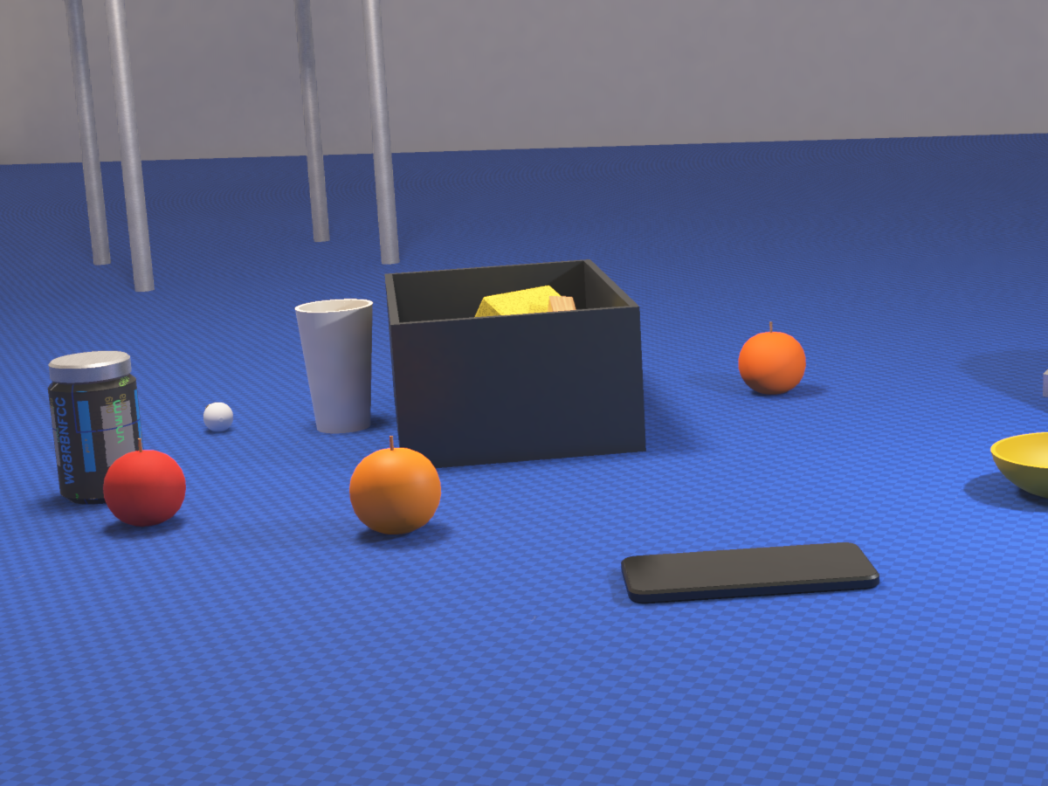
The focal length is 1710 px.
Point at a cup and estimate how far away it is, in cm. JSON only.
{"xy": [338, 361], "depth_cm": 150.8}
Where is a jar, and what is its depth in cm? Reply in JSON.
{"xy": [92, 419], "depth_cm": 131.7}
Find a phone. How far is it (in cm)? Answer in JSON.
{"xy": [748, 573], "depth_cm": 105.4}
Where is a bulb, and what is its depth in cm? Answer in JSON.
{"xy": [217, 417], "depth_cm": 154.7}
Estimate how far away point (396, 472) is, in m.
1.181
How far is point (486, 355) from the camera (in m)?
1.370
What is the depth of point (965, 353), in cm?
171.3
